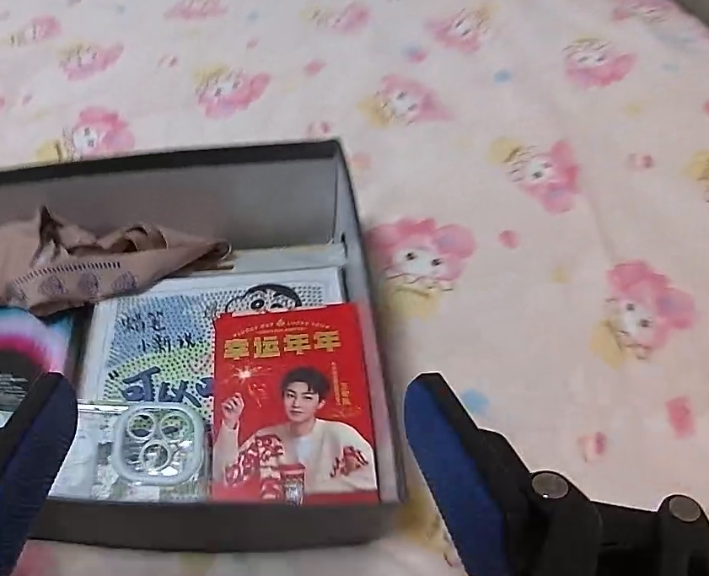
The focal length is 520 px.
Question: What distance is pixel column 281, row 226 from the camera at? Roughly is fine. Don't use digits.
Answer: Three hundred ninety-three millimetres

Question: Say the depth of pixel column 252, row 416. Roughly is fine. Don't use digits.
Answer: Two hundred ninety-one millimetres

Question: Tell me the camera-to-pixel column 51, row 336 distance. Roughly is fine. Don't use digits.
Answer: Three hundred five millimetres

